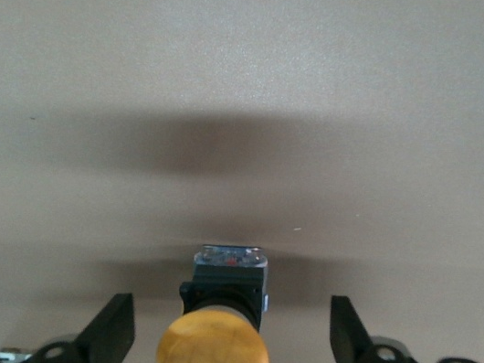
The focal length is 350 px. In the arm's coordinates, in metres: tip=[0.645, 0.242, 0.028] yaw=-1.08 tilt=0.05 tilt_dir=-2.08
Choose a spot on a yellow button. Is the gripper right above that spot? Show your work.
Yellow button: at (213, 354)
Where the gripper would land: (235, 306)
Gap right in the image ≈ -0.006 m
Gap up in the image ≈ 0.009 m, ignoring height (the point only appears below the landing spot because of the viewpoint)
Image right, in the arm's axes = (cos(yaw), sin(yaw)) = (cos(-1.08), sin(-1.08)) = (0.471, -0.882)
Image up, in the arm's axes = (-sin(yaw), cos(yaw)) = (0.882, 0.471)
Move = gap right × image right + gap up × image up = -0.006 × (0.471, -0.882) + 0.009 × (0.882, 0.471) = (0.005, 0.010) m
Goal = tip + move = (0.645, 0.242) + (0.005, 0.010) = (0.650, 0.252) m
Distance to move = √(0.005² + 0.010²) = 0.011 m
Lined up (within 0.02 m)? 0.011 < 0.02, so yes
